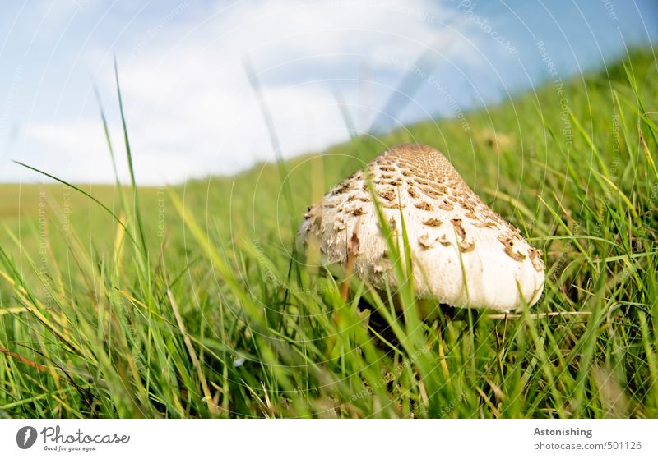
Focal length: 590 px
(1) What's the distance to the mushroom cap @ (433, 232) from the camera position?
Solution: I'd estimate 31.2 cm.
